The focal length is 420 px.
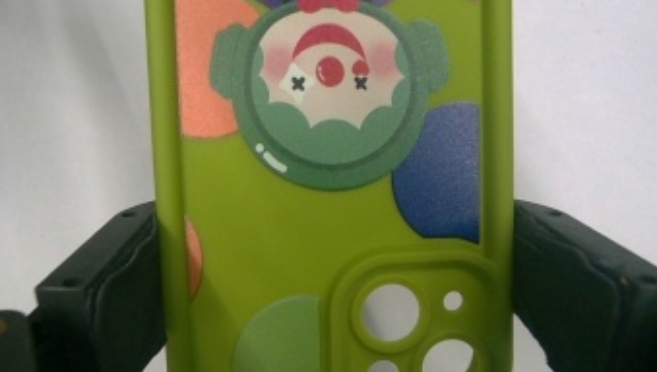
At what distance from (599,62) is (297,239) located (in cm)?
18.2

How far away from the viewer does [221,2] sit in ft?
0.253

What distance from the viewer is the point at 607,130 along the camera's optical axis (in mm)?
186

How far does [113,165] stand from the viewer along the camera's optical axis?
16.1 cm

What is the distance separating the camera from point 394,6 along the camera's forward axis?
0.080m

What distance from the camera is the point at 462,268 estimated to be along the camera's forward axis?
3.36 inches

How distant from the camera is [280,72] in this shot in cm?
7.9

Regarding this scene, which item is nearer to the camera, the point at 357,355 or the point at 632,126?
the point at 357,355

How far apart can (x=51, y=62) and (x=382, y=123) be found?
0.533ft

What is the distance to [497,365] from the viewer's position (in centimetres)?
8.7

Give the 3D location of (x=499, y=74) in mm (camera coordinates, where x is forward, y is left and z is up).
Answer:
(83, -32, 21)

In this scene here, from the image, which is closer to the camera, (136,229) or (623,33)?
(136,229)

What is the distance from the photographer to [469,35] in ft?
0.271

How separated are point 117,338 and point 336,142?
0.050 m

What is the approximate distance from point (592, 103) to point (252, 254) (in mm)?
174

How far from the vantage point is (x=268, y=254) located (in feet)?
0.268

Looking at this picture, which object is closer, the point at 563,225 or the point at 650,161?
the point at 563,225

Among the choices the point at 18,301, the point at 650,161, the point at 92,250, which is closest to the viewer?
the point at 92,250

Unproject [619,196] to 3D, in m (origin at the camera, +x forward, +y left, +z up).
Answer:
(0.177, -0.117, -0.004)

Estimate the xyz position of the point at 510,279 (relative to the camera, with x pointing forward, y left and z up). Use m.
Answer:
(0.087, -0.036, -0.019)

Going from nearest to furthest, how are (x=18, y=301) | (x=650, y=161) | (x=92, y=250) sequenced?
1. (x=92, y=250)
2. (x=18, y=301)
3. (x=650, y=161)

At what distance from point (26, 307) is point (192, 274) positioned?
10.6 cm

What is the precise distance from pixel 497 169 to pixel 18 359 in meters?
0.083
